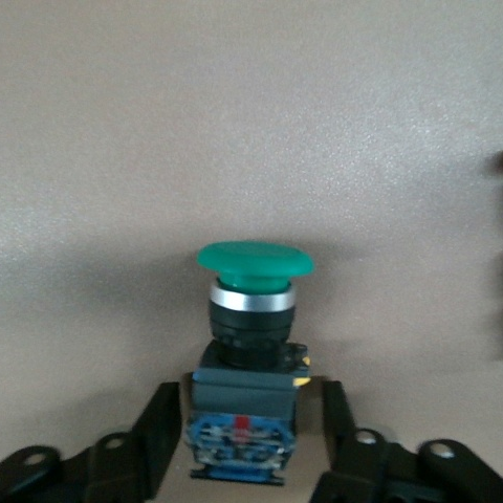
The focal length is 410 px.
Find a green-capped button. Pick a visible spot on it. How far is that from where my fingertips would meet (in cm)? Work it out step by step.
Where the fingertips would meet: at (250, 400), depth: about 16.4 cm
Green-capped button: at (257, 267), depth: about 12.5 cm
Forward = object depth - fingertip depth = 12.5 - 16.4 = -3.9 cm
Right of the fingertips: about 0.5 cm
Down from the fingertips: about -5.5 cm
Distance = sqrt(forward^2 + right^2 + down^2) = sqrt((-3.9)^2 + 0.5^2 + (-5.5)^2) = 6.8 cm
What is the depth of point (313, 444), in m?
0.161
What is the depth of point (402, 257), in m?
0.152
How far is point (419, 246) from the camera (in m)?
0.152
